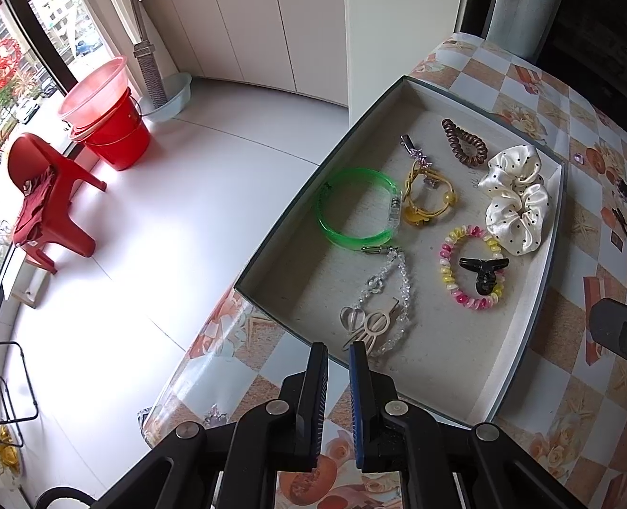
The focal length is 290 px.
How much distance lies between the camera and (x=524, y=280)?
21.6 centimetres

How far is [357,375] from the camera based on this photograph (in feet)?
0.305

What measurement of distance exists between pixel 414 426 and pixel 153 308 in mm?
1009

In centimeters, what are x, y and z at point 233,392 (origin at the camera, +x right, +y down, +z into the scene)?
(-6.7, 11.1, 21.4)

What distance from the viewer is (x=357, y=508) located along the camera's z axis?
166 mm

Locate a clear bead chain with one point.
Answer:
(389,303)

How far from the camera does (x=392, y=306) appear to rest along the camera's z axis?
221 mm

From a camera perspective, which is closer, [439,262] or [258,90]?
[439,262]

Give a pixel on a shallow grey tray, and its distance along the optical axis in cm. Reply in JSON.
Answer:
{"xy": [431, 331], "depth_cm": 21.0}

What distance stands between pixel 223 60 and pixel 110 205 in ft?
2.680

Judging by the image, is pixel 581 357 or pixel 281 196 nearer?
pixel 581 357

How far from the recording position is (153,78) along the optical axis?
42.13 inches

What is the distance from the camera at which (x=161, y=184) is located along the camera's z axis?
1.082 m

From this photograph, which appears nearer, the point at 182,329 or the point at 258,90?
the point at 182,329

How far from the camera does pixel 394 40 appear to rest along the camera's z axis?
52.3 cm

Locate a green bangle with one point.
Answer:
(356, 208)

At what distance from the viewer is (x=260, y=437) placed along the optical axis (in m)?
0.065

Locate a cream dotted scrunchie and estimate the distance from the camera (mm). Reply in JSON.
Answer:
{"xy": [519, 199], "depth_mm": 219}

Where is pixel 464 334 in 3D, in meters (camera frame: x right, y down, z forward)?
(0.120, 0.063, 0.206)

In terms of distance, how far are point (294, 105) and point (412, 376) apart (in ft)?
3.834

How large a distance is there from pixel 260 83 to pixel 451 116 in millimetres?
1081
